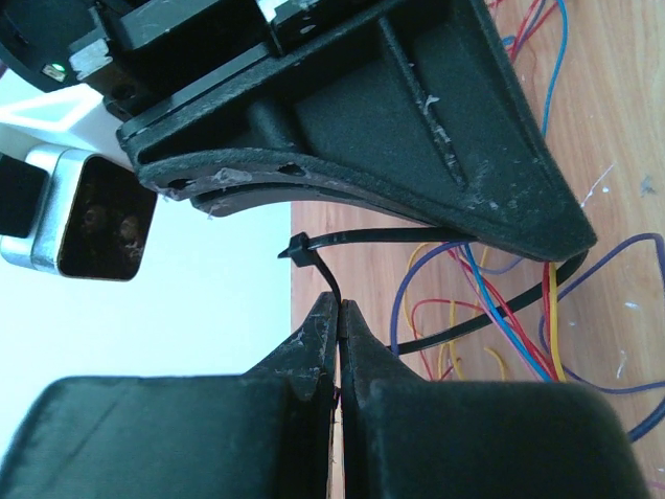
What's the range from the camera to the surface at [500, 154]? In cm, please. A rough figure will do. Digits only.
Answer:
11
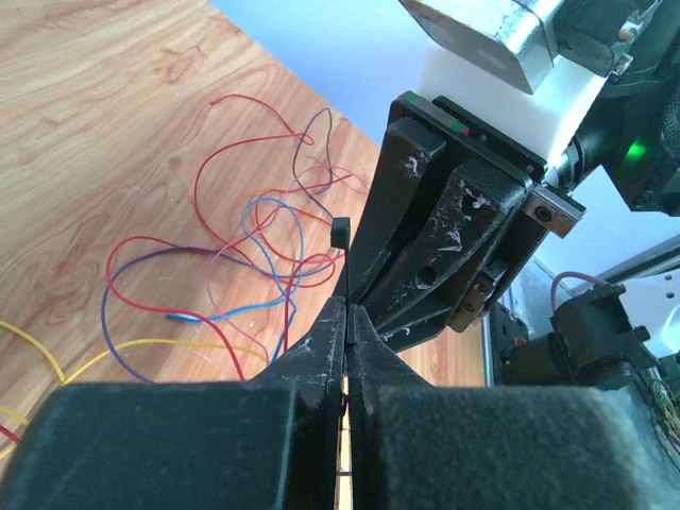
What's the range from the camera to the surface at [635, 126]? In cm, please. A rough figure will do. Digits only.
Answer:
20
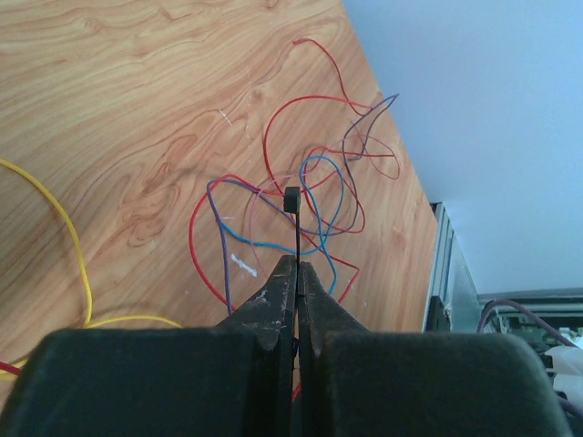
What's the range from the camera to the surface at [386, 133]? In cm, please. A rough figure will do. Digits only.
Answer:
50
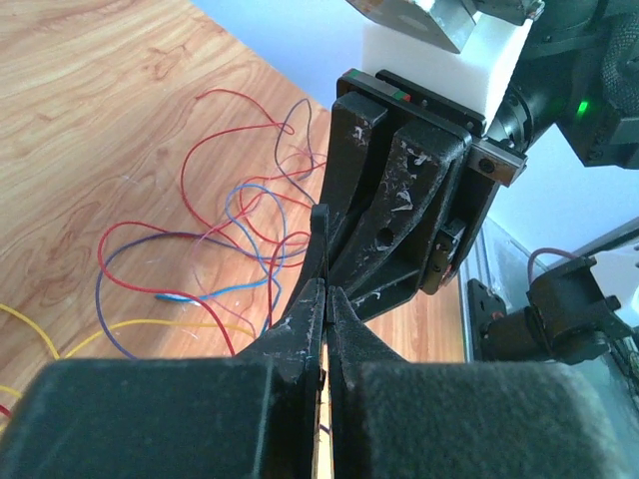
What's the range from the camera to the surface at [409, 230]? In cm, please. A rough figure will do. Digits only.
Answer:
15
